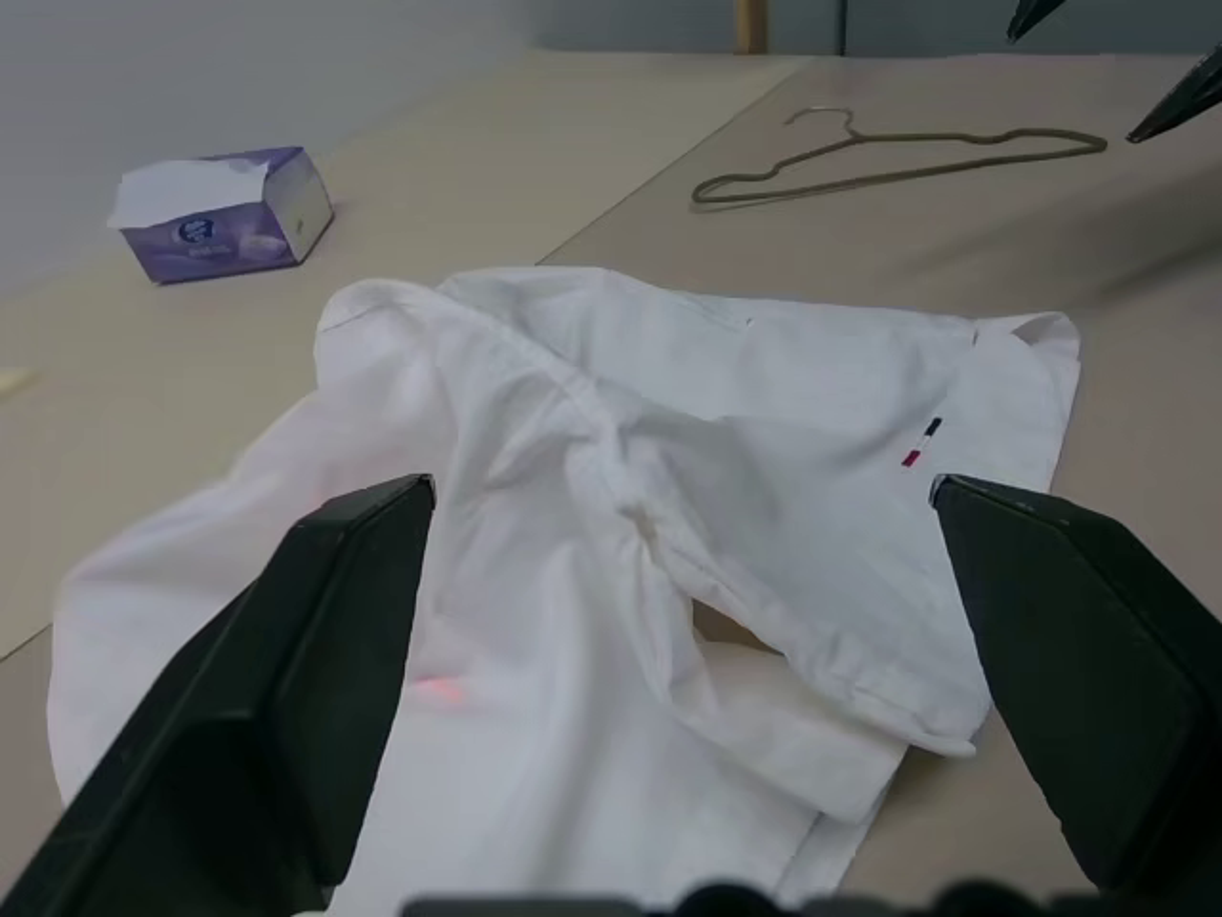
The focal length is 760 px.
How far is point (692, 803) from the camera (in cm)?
20.1
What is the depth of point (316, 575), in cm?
7.1
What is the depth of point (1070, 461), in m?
0.282
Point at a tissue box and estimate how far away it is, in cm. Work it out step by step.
Position in the image: (239, 211)
Edge pixels: (117, 227), (330, 202)
Size in the image = sqrt((330 - 117)**2 + (227 - 202)**2) = 214 px
Actual size ~ 14.6 cm
Depth = focal length * actual size / size in the image = 760 * 14.6 / 214 = 51.9 cm
